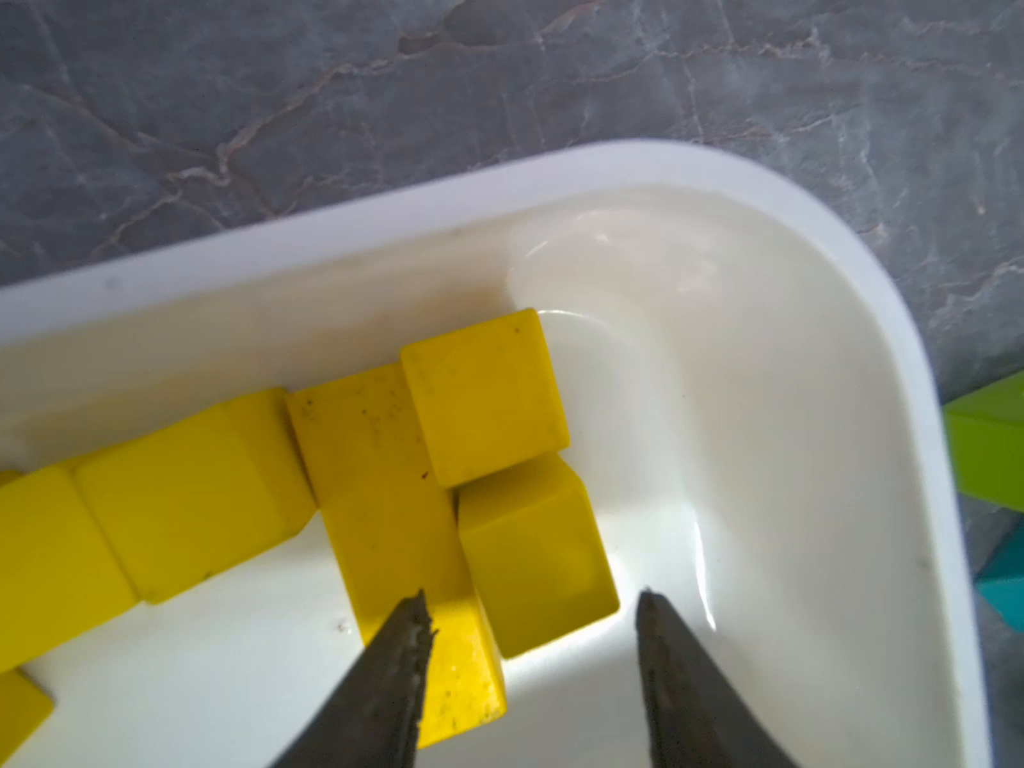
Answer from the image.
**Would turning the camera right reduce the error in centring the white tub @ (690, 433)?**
Yes

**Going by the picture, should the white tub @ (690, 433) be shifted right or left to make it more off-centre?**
Right

